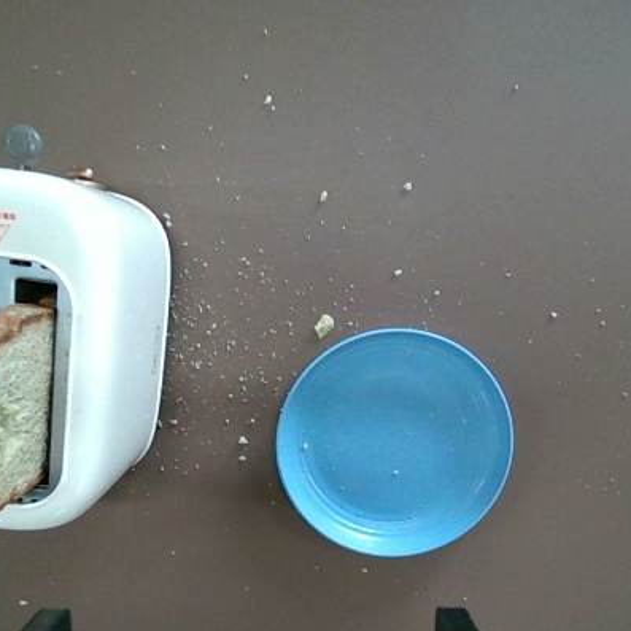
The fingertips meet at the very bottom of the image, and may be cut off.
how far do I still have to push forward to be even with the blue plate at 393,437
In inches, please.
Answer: 14.4
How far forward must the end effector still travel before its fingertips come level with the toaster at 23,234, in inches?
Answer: 7.8
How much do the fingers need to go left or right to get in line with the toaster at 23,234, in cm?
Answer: left: 14.5
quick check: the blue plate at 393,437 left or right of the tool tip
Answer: right
